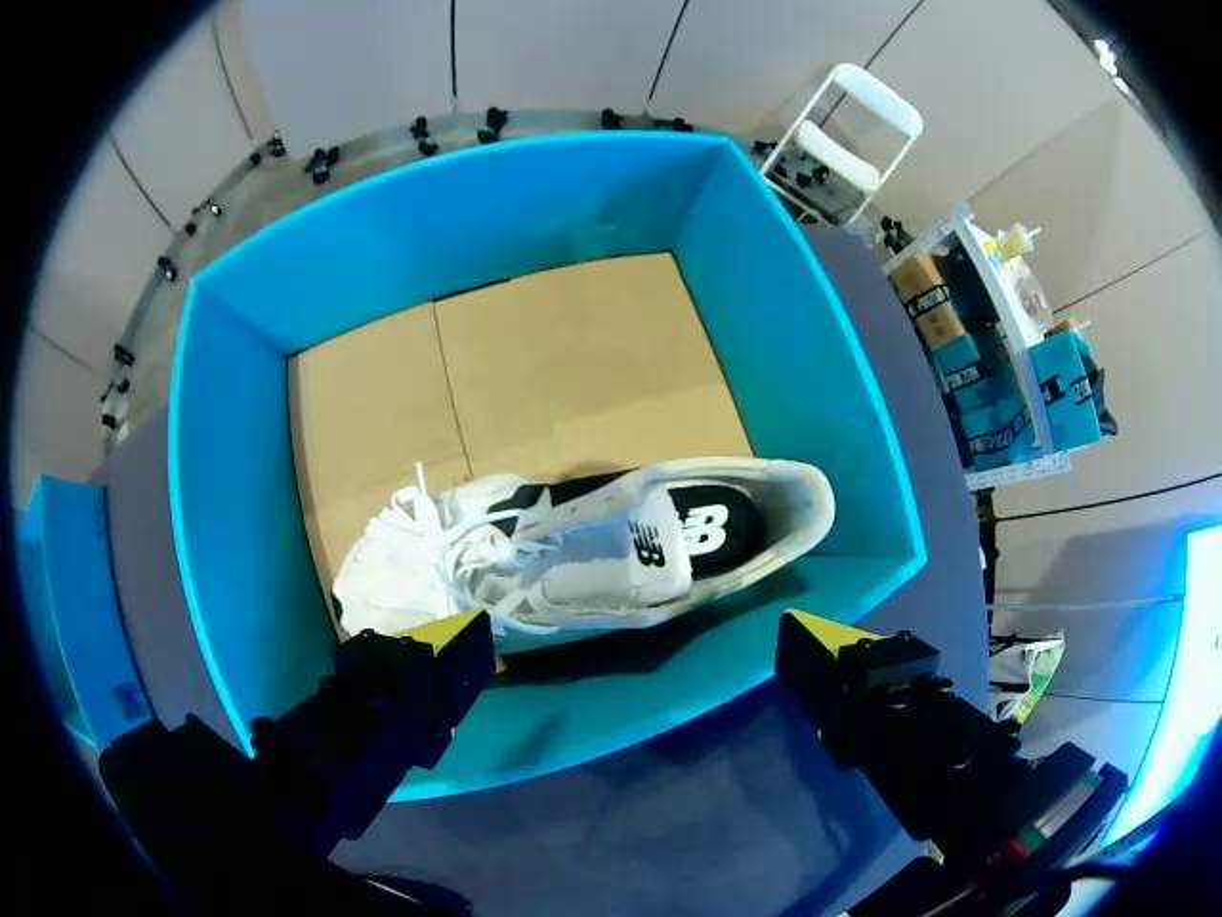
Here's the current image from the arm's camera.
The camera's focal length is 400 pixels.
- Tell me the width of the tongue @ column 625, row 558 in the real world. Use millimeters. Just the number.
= 41
